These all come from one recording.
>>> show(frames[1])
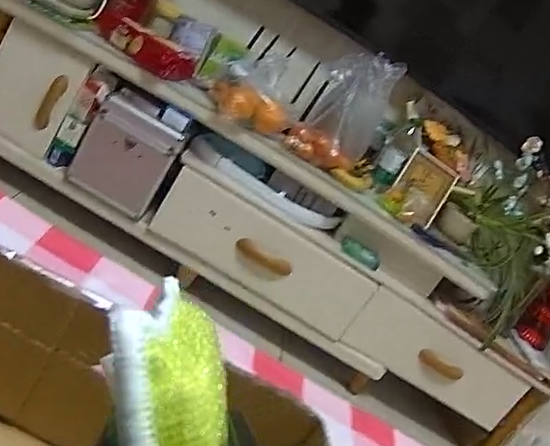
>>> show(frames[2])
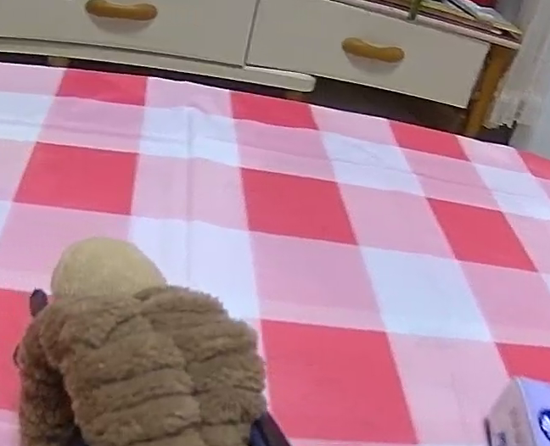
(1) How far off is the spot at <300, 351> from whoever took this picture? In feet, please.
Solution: 0.7 feet
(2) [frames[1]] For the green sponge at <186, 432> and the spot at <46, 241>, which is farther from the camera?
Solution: the spot at <46, 241>
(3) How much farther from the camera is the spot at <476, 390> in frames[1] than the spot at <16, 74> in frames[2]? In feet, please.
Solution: 3.7 feet
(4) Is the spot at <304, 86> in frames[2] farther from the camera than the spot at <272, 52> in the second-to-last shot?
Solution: no
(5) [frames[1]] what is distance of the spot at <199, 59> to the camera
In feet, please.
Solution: 4.6 feet
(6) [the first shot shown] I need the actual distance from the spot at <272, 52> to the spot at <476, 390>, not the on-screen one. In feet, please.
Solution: 3.1 feet
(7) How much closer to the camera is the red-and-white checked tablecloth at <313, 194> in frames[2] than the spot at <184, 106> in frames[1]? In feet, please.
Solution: 3.2 feet
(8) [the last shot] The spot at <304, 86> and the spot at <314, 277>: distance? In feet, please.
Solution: 3.4 feet
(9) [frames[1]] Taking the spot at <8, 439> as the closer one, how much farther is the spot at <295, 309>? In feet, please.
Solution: 3.7 feet
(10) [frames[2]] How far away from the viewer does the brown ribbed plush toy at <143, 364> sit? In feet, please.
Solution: 0.4 feet
